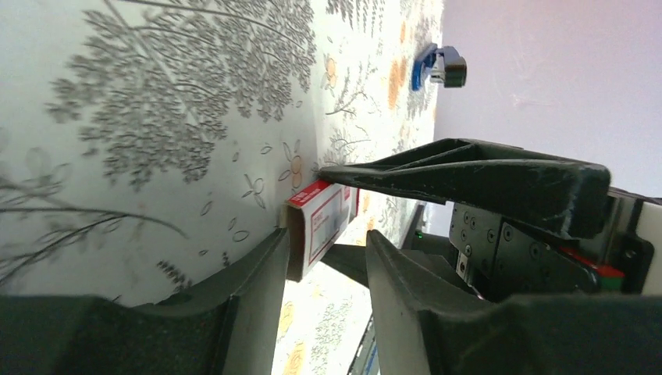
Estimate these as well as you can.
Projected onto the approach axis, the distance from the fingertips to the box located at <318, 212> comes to 16 millimetres.
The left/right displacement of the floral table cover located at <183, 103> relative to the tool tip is 40 millimetres left.
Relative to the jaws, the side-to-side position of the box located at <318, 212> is 5 millimetres left.
